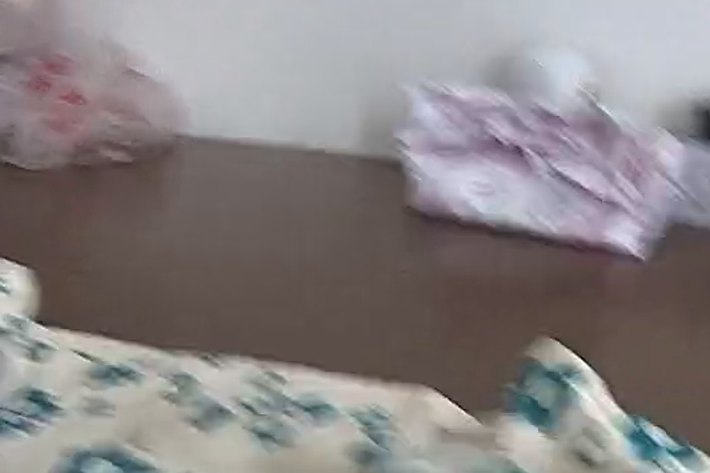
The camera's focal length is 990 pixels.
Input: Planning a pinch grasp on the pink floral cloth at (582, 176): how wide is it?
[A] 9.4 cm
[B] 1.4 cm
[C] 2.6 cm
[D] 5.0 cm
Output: [A]
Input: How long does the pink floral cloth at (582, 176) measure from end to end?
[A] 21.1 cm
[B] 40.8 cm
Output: [A]
